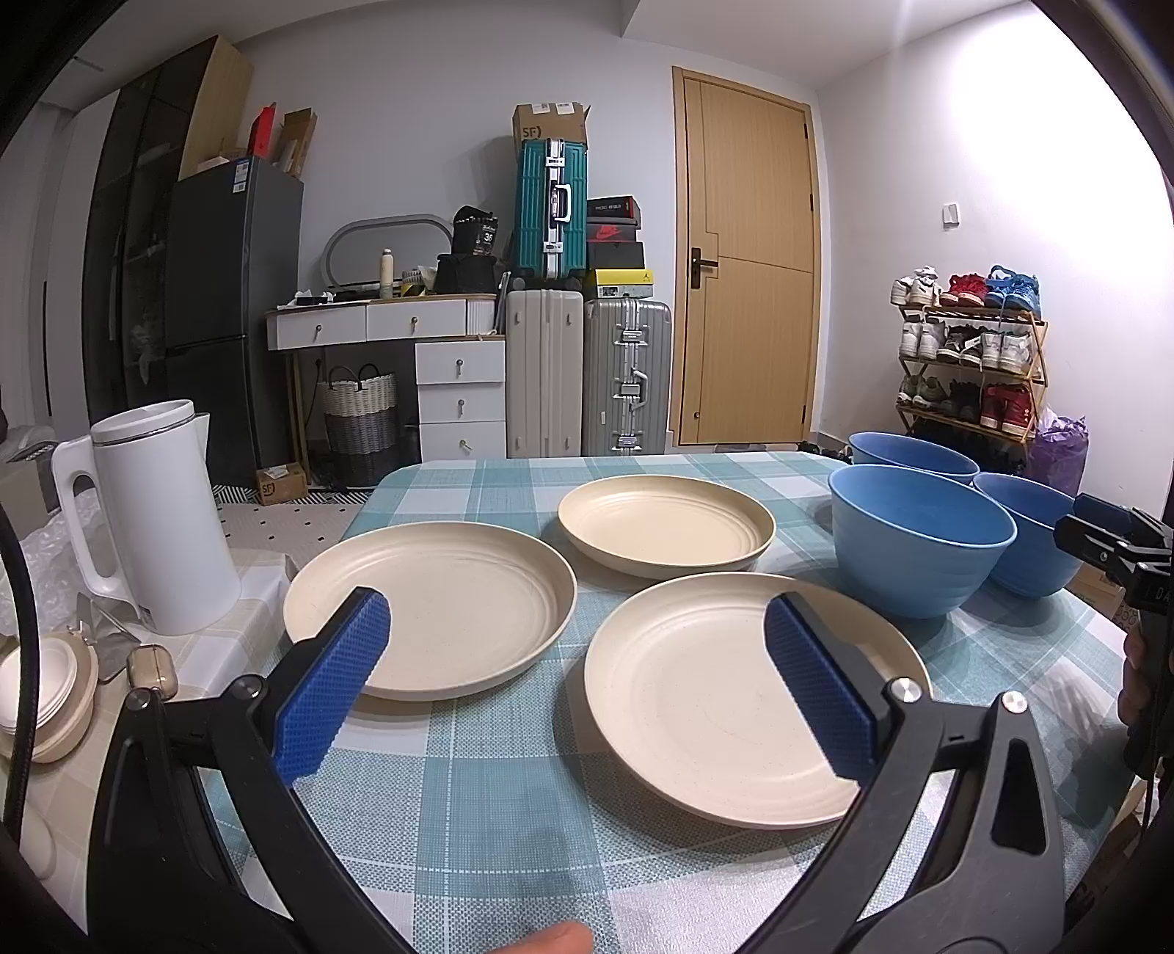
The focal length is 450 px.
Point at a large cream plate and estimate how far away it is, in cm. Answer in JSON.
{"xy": [646, 525], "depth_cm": 52.2}
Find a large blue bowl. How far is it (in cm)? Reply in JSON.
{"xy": [919, 541], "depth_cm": 25.7}
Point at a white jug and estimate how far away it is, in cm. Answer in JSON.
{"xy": [197, 571], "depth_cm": 39.9}
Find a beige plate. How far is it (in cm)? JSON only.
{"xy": [690, 700], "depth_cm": 25.4}
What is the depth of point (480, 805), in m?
0.182
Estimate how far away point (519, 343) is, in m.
2.036
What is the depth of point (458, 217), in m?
2.056
